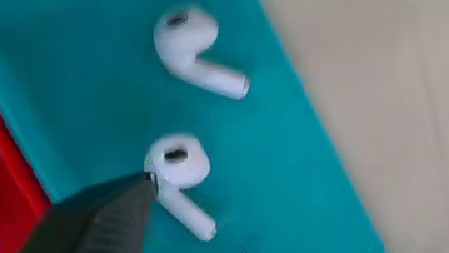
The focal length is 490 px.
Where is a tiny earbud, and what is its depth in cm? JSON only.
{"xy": [176, 162], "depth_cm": 16.2}
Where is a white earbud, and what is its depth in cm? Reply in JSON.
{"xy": [185, 31], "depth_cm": 16.2}
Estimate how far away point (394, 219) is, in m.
0.203
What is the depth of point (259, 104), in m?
0.186
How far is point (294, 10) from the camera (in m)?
0.189
